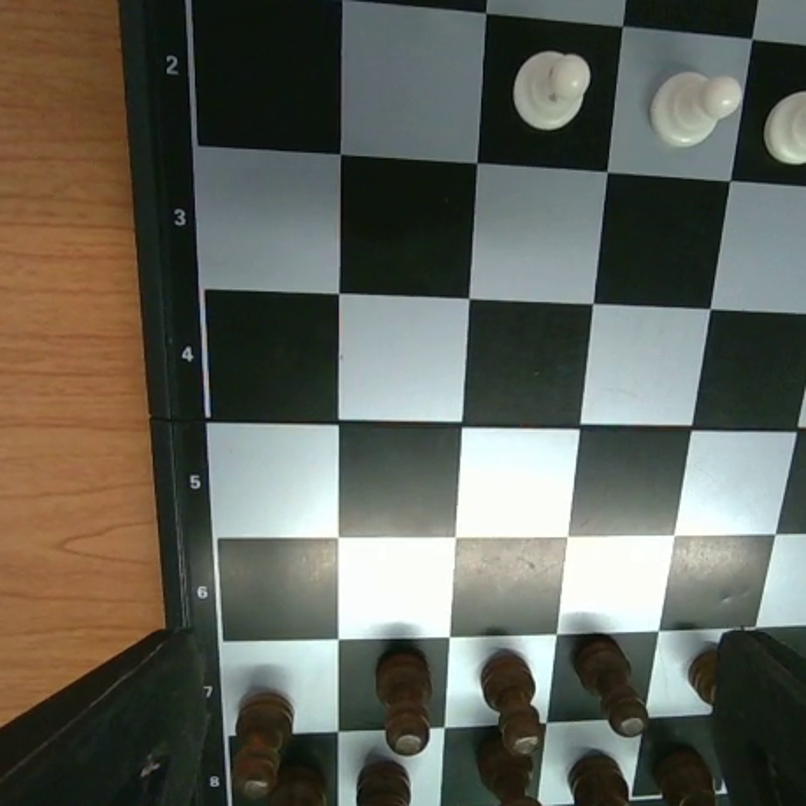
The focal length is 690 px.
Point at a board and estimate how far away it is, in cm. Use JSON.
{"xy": [518, 387], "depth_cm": 17.7}
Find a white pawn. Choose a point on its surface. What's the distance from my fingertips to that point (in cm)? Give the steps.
Where the fingertips would meet: pixel (460, 672), depth ≈ 9.5 cm
White pawn: pixel (690, 104), depth ≈ 15.4 cm
Forward = object depth - fingertip depth = 15.4 - 9.5 = 5.9 cm
Right of the fingertips ≈ 5.3 cm
Down from the fingertips ≈ -10.7 cm
Straight-line distance = √(forward² + right² + down²) = √(5.9² + 5.3² + (-10.7)²) = 13.3 cm
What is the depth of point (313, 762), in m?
0.20
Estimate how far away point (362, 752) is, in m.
0.20
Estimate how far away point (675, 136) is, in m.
0.16
